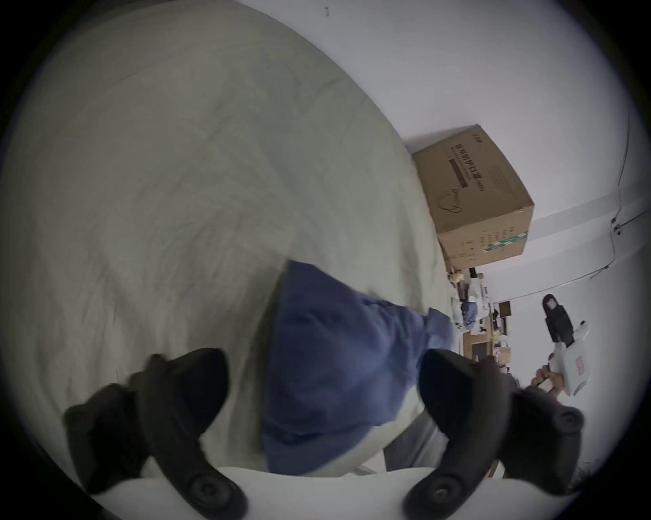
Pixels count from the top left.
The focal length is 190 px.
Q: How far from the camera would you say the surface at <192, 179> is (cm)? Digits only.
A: 10.8
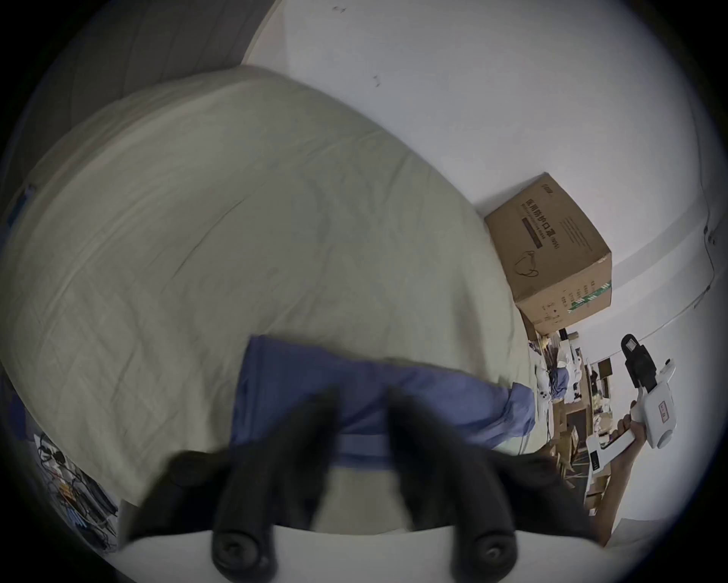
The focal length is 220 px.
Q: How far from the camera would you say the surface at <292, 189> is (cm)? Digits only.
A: 29.1
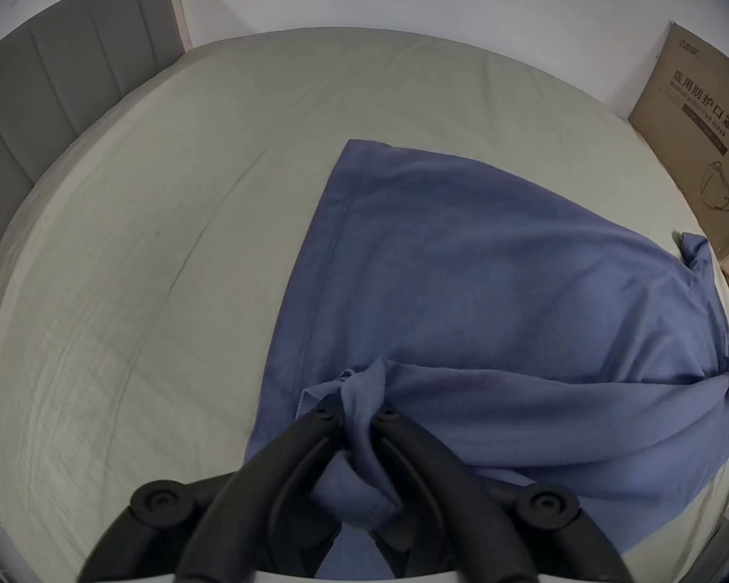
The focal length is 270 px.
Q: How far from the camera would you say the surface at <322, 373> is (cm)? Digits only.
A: 11.7
